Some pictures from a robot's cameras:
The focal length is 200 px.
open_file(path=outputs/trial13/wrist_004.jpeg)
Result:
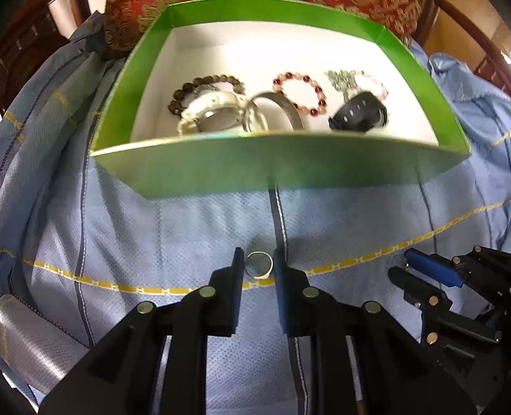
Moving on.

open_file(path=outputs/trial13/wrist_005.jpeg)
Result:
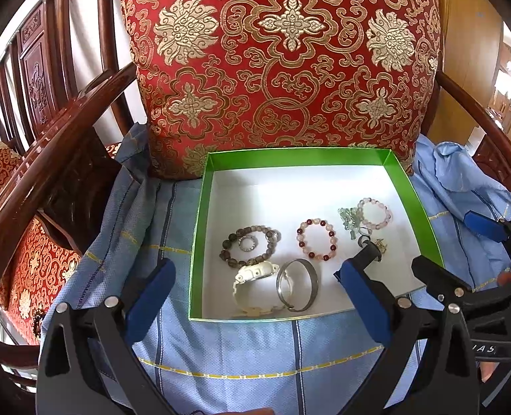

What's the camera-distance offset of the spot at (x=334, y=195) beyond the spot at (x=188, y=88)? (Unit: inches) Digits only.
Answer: 2.3
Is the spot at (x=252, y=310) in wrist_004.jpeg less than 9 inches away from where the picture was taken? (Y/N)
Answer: Y
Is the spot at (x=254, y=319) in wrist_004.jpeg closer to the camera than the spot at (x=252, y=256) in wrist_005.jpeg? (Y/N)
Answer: Y
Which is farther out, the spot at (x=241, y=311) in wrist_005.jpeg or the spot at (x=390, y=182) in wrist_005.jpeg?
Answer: spot at (x=390, y=182) in wrist_005.jpeg
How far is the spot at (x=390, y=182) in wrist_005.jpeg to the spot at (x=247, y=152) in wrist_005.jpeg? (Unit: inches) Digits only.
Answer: 8.1
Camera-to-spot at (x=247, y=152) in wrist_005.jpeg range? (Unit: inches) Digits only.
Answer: 9.9
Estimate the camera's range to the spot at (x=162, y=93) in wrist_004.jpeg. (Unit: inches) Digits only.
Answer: 5.3
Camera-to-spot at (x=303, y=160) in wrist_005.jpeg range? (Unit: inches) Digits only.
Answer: 10.4
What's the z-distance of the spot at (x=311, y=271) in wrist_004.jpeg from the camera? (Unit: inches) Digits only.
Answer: 4.1
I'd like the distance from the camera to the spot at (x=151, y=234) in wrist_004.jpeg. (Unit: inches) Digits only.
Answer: 4.2
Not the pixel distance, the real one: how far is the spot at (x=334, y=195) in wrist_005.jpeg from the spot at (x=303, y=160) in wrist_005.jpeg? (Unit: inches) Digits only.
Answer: 2.4
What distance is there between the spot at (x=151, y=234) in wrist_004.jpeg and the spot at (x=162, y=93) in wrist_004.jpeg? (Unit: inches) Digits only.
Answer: 4.4
